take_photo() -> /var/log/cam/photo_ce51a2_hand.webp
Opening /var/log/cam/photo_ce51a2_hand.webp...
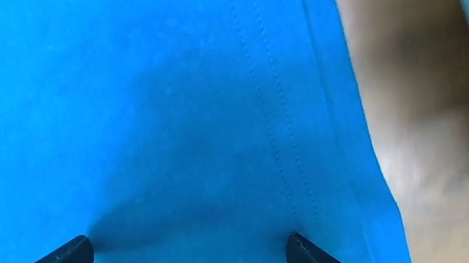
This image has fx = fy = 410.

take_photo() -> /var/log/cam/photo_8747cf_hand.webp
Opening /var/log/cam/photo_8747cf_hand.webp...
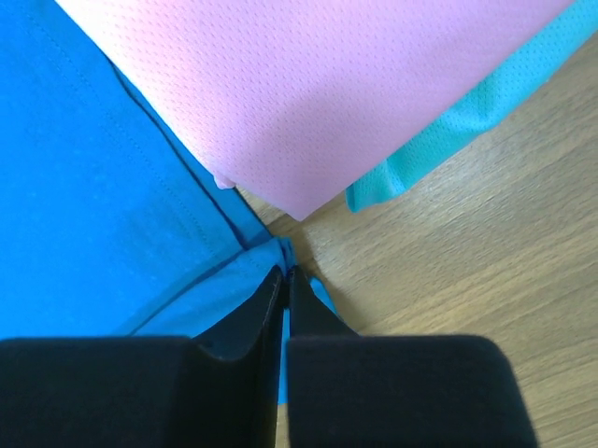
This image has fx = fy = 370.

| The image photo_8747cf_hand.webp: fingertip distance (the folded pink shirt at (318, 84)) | 0.088 metres |
